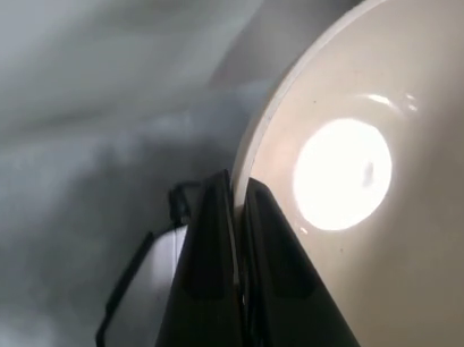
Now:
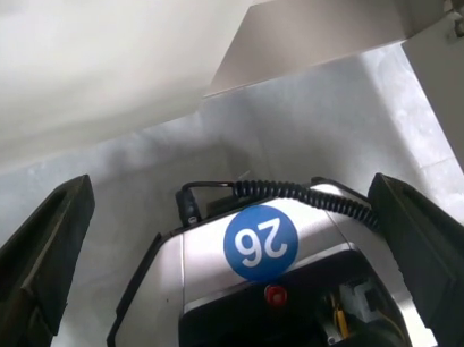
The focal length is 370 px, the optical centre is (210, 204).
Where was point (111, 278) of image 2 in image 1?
[95, 275]
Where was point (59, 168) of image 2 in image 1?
[46, 162]
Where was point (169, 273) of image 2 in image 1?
[161, 272]
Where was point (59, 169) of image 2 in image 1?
[46, 163]
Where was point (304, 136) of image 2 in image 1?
hidden
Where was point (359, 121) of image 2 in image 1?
hidden
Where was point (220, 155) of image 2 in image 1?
[208, 156]
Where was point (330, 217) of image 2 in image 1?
hidden
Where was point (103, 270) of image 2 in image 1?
[88, 266]
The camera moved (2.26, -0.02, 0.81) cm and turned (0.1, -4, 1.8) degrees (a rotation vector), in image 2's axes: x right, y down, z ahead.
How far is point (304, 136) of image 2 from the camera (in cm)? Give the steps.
Match in image 1: hidden, so can't triangulate
Depth by eye ≈ 70.9 cm
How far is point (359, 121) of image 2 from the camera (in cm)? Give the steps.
Match in image 1: hidden, so can't triangulate
Depth by eye ≈ 72.9 cm
